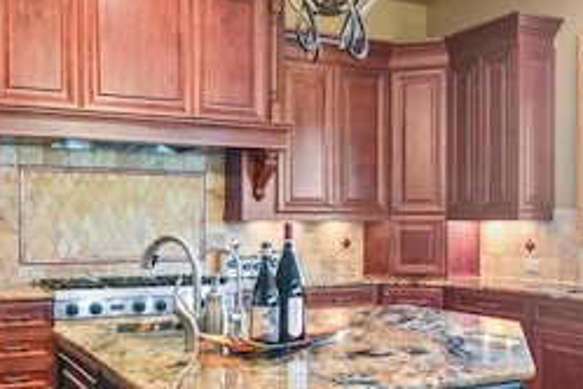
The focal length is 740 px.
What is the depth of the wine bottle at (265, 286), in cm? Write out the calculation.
Edge pixels: (265, 241), (265, 341)
True span ≈ 28.8 cm
Span in pixels = 341 - 241 = 100 px
Depth = focal length · true span / span in pixels = 740 · 28.8 / 100 = 213.1 cm
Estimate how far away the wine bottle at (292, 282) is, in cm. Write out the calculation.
Edge pixels: (288, 223), (292, 341)
True span ≈ 34.1 cm
Span in pixels = √((292 - 288)² + (341 - 223)²) = 118 px
Depth = focal length · true span / span in pixels = 740 · 34.1 / 118 = 213.8 cm
